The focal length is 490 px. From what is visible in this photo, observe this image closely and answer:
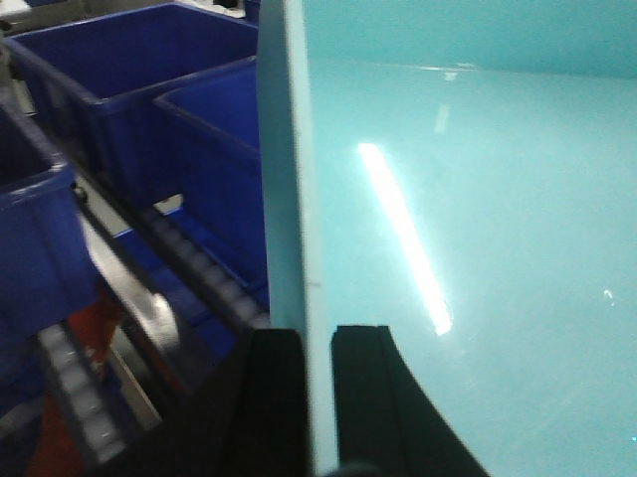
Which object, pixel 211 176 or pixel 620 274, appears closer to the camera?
pixel 620 274

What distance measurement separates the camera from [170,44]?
1017mm

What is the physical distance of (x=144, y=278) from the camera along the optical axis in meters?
0.579

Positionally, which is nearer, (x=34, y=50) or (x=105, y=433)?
(x=105, y=433)

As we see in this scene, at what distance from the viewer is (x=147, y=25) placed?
98.8 cm

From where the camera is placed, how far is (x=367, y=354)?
98 mm

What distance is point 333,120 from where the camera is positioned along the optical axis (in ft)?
0.795

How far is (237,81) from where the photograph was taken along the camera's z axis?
72.6 cm

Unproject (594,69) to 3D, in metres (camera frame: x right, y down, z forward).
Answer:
(0.158, -0.082, 0.273)

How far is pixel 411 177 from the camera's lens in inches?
9.30

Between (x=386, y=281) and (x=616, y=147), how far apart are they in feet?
0.482

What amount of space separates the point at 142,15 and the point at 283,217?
3.186 ft

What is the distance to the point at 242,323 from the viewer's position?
55.8 cm

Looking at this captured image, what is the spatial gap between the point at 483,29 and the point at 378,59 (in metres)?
0.052

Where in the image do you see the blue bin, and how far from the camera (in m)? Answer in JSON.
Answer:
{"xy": [478, 248], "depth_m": 0.222}

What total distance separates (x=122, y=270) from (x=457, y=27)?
0.482 metres

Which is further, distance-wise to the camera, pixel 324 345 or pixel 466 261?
pixel 466 261

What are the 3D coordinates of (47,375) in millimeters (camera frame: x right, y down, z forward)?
(-262, 160, 498)
